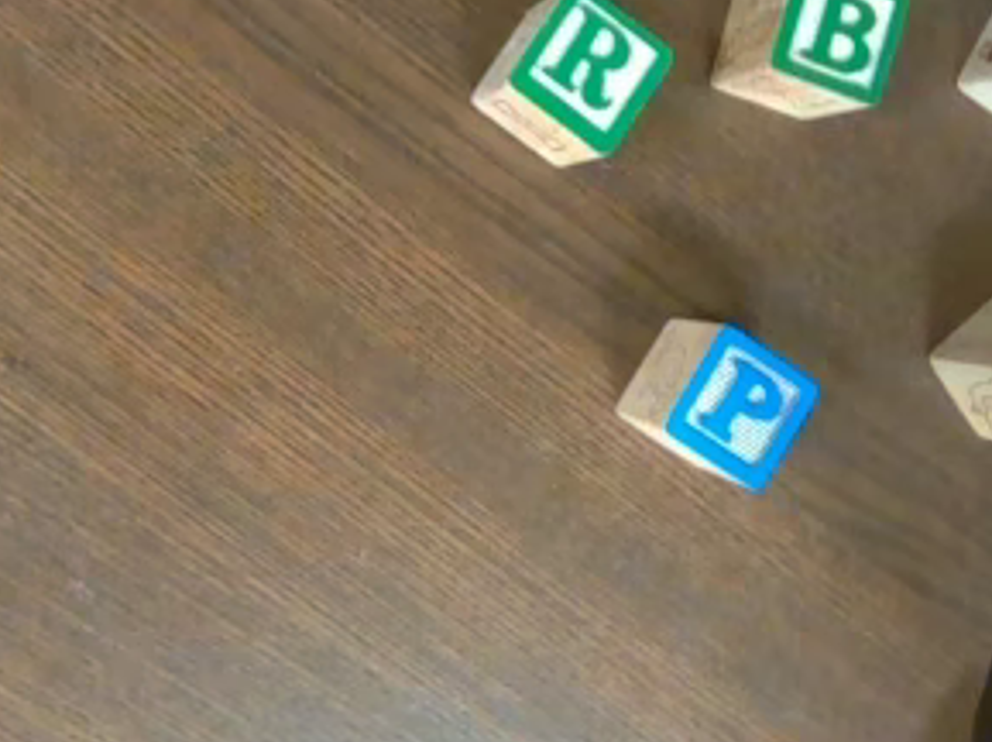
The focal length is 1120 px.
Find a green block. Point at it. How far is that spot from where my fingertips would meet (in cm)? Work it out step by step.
Where the fingertips would meet: at (350, 713), depth ≈ 9.5 cm
Green block: at (592, 70), depth ≈ 25.5 cm
Forward = object depth − fingertip depth = 25.5 − 9.5 = 16.0 cm
Right of the fingertips ≈ 5.4 cm
Down from the fingertips ≈ -9.0 cm
Straight-line distance = √(forward² + right² + down²) = √(16.0² + 5.4² + (-9.0)²) = 19.1 cm
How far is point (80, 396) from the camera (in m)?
0.27
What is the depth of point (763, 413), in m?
0.27
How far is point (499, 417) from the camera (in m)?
0.29
